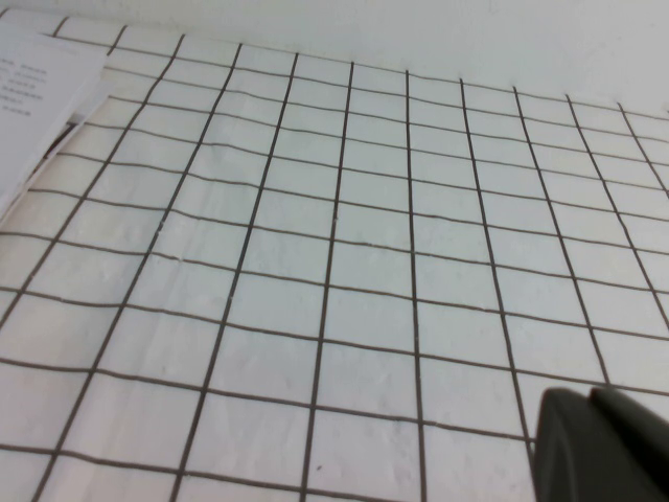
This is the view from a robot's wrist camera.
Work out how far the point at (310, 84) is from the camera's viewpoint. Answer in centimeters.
49.7 cm
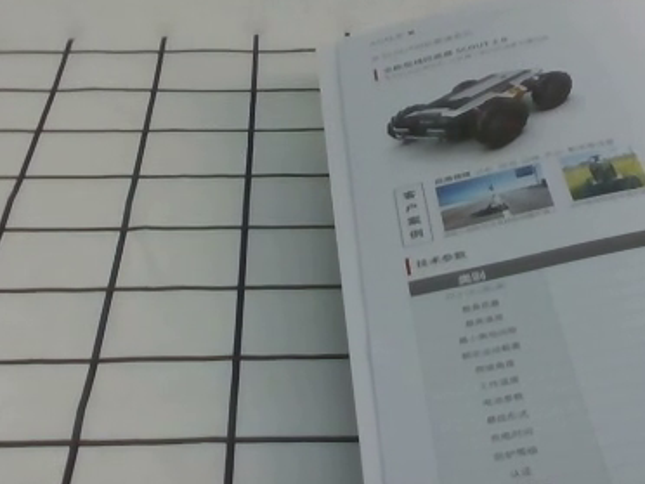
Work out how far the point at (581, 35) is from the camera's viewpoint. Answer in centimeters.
48.4 cm
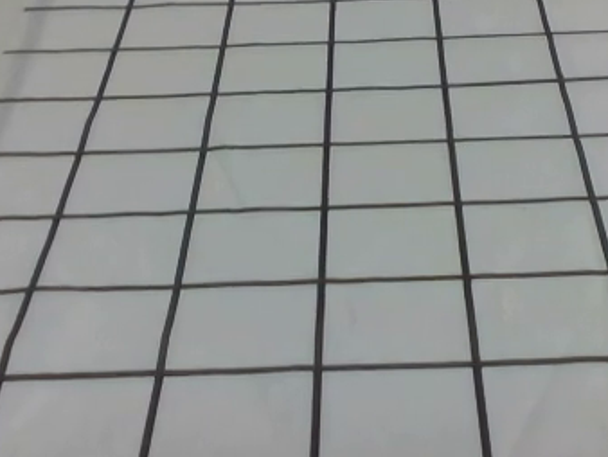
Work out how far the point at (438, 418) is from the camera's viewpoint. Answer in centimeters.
35.1 cm
